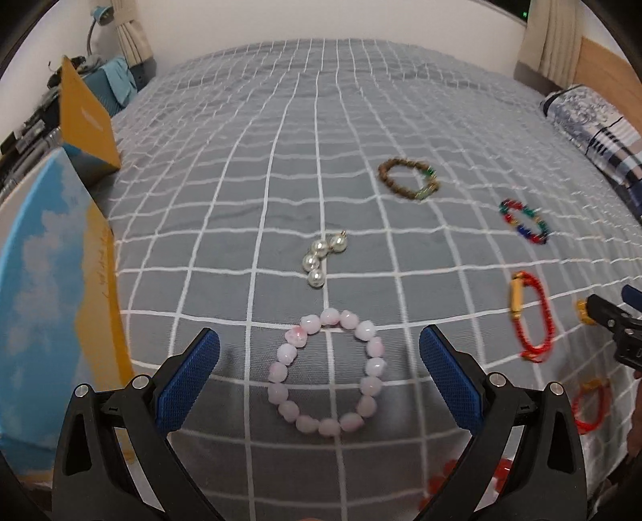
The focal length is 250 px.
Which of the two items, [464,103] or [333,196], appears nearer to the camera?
[333,196]

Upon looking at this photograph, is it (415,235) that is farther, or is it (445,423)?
(415,235)

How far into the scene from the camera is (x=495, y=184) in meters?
0.226

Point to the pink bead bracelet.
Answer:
(327, 371)

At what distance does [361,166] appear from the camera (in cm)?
23.1

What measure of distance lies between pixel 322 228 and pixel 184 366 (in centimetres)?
13.8

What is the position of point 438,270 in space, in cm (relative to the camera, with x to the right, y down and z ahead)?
(8.5, 0.5, 16.2)

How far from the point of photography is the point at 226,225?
187 mm

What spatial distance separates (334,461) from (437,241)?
16.6cm

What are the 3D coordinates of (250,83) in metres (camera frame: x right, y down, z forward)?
(-0.179, -0.469, 0.501)

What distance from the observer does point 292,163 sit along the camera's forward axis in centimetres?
23.9

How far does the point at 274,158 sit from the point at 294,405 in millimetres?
230

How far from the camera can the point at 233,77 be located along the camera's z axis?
1.835 feet

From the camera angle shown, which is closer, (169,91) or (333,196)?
(333,196)

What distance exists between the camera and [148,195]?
225mm

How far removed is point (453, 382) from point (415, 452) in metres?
0.067

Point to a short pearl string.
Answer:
(310, 262)

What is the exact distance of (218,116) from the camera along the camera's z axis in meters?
0.371

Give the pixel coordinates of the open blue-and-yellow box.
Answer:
[56,281]

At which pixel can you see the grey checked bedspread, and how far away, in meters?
(281, 120), 0.322 meters

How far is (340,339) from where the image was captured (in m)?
0.142
